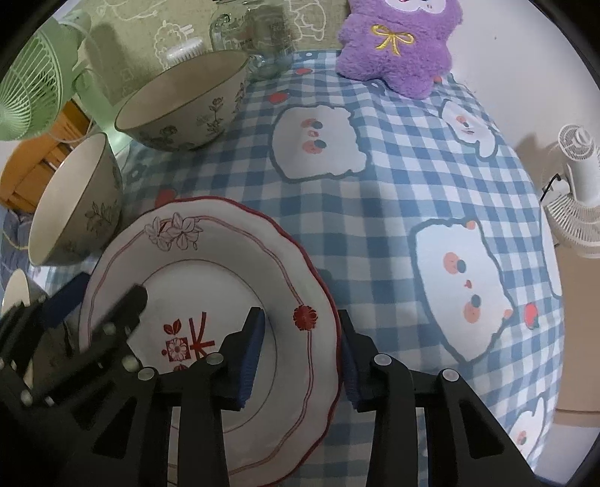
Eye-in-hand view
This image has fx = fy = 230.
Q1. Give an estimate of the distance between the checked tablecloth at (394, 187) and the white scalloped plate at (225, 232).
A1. Around 12.2 cm.

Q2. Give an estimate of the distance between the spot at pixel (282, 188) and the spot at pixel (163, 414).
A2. Around 15.2 cm.

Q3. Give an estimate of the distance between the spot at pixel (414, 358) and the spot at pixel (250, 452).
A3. Around 10.6 cm.

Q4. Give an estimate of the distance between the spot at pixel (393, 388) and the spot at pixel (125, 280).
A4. Around 16.5 cm.

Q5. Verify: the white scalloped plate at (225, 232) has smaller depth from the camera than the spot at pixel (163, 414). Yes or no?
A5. No.

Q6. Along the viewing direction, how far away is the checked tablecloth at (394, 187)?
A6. Around 15.5 cm.

